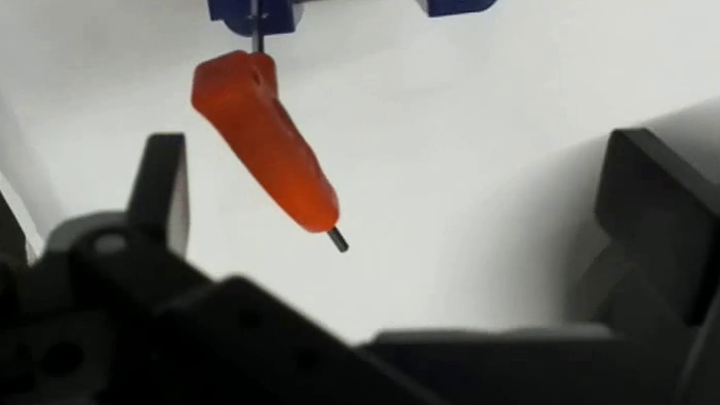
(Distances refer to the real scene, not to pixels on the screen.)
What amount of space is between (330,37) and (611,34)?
130 mm

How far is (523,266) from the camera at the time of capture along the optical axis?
15.85 inches

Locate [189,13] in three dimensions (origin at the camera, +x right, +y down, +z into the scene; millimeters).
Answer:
(-80, -89, 342)

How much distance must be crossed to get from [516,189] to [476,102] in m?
0.050

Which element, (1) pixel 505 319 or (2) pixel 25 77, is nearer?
(2) pixel 25 77

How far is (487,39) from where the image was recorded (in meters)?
0.358

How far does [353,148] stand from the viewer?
379 mm

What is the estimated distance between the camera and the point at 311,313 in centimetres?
41.5

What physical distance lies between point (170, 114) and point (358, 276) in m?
0.131

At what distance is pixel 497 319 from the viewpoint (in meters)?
0.413

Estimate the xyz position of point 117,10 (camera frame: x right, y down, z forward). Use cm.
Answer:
(-11.5, -9.1, 34.1)

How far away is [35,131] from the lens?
364 millimetres

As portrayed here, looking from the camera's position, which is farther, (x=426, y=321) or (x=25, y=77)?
(x=426, y=321)

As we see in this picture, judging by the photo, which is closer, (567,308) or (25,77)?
(25,77)

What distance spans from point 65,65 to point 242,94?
181mm

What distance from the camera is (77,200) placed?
0.378m

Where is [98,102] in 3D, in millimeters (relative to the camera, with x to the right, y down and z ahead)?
(-129, -49, 359)

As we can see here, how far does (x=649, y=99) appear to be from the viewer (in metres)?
0.371

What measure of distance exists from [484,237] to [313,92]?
116 mm

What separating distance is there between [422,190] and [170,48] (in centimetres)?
14.4

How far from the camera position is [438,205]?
391mm
